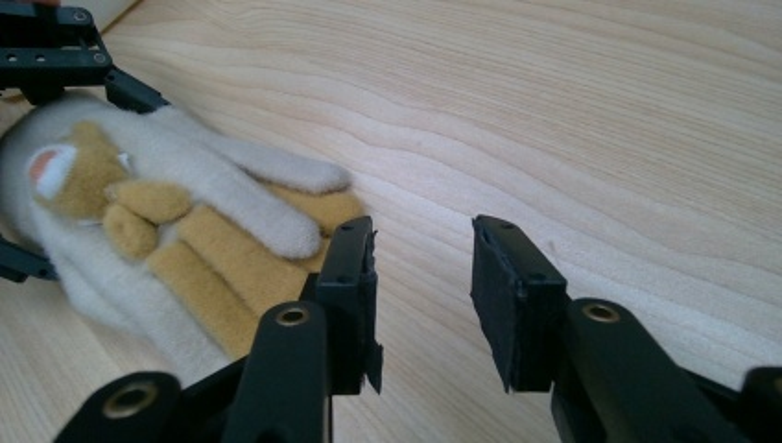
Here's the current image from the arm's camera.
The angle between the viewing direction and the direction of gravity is 30 degrees.
